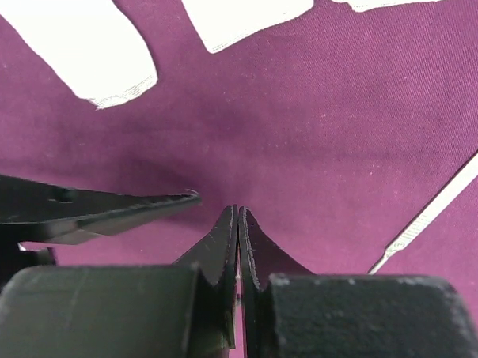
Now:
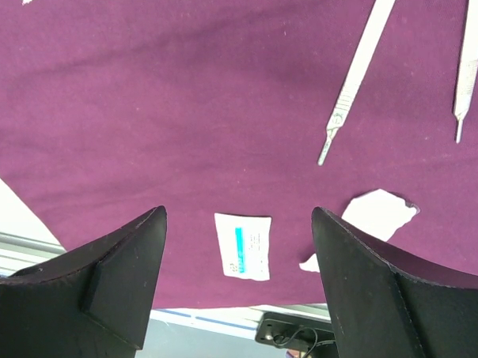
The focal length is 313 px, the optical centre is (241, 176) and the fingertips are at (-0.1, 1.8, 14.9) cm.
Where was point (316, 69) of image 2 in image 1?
[391, 204]
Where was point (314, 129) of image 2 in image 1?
[373, 248]
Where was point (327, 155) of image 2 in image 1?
[380, 268]
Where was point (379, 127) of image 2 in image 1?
[438, 254]
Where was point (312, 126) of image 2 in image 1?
[372, 246]
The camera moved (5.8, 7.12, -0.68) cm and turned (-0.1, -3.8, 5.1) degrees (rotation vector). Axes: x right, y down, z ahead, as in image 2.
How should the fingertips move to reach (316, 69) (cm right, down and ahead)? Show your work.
In image 1: (391, 204)
Lens distortion: small
Corrected for the turn = (391, 204) rotated by (0.1, 3.8, -5.1) degrees = (419, 190)
Parallax in y = 190 − 69 = 121 px
Pixels from centre = 190 − 176 = 14 px
Depth = (focal length × move down − pixels from centre × move ahead) / parallax = (313 × 7.12 − 14 × (-0.68)) / 121 = (2228.56 − (-9.52)) / 121 = 2238.08 / 121 = 18.5 cm
Right of the camera = (x − centre x) × depth / focal length = (316 − 241) × 18.5 / 313 = 4.4 cm
Down from the camera = (y − centre y) × depth / focal length = (69 − 176) × 18.5 / 313 = -6.3 cm
Offset = (right, down, depth) − fingertips = (4.4, -6.3, 18.5) − (-0.1, 1.8, 14.9) = (4.5, -8.1, 3.6) cm
Would the fingertips close on that exact spot? no
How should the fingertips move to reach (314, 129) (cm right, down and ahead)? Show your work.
In image 1: (373, 248)
Lens distortion: small
Corrected for the turn = (373, 248) rotated by (0.1, 3.8, -5.1) degrees = (404, 236)
Parallax in y = 236 − 129 = 107 px
Pixels from centre = 236 − 176 = 60 px
Depth = (focal length × move down − pixels from centre × move ahead) / parallax = (313 × 7.12 − 60 × (-0.68)) / 107 = (2228.56 − (-40.8)) / 107 = 2269.36 / 107 = 21.2 cm
Right of the camera = (x − centre x) × depth / focal length = (314 − 241) × 21.2 / 313 = 4.9 cm
Down from the camera = (y − centre y) × depth / focal length = (129 − 176) × 21.2 / 313 = -3.2 cm
Offset = (right, down, depth) − fingertips = (4.9, -3.2, 21.2) − (-0.1, 1.8, 14.9) = (5.0, -5.0, 6.3) cm
Would the fingertips close on that exact spot? no
